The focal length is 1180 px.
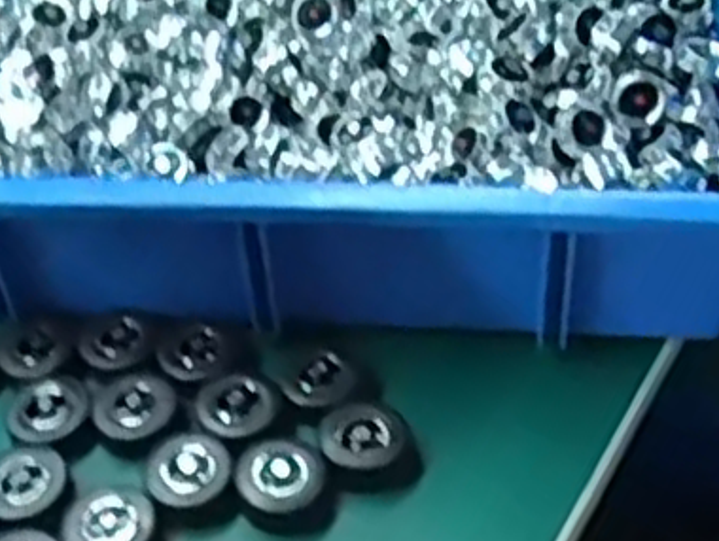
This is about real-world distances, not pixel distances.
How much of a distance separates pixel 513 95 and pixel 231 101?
136 mm

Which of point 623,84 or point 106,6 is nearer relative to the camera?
point 623,84

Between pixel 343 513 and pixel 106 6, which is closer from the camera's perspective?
pixel 343 513

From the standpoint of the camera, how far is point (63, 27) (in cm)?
56.9

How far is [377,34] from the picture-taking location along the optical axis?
0.557 metres

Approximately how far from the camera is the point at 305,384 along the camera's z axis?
1.691 feet

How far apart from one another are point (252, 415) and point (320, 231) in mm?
84

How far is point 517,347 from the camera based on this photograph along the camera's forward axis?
53.0 centimetres

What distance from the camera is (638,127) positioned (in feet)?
1.679

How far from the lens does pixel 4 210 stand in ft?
1.610

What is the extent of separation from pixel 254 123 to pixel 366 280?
0.308 feet

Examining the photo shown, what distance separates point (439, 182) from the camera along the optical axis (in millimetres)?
491

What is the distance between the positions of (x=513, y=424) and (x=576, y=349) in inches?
1.72

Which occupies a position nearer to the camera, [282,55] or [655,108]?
[655,108]

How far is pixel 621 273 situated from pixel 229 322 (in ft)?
0.577

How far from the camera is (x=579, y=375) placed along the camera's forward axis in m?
0.531

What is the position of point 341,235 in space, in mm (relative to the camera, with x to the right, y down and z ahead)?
(-7, -14, 485)

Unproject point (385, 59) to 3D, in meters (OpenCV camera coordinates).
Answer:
(0.012, -0.100, 0.556)

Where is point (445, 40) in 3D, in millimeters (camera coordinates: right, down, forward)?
(40, -106, 542)

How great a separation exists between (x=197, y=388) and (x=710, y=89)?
26.9 cm

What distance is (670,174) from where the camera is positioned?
48.7 centimetres
